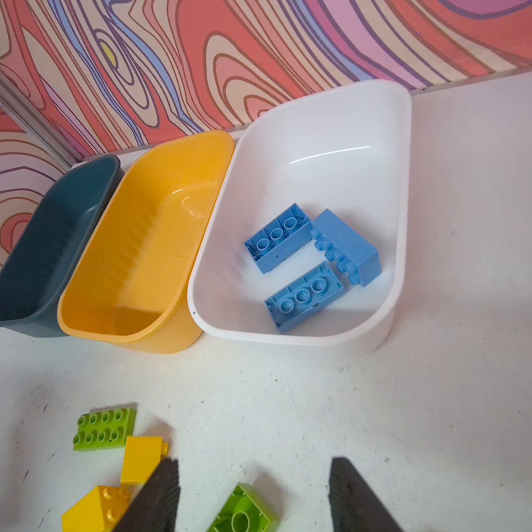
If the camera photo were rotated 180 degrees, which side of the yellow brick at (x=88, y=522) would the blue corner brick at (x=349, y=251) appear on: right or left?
left

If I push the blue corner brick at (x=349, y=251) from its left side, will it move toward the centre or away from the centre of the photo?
away from the centre

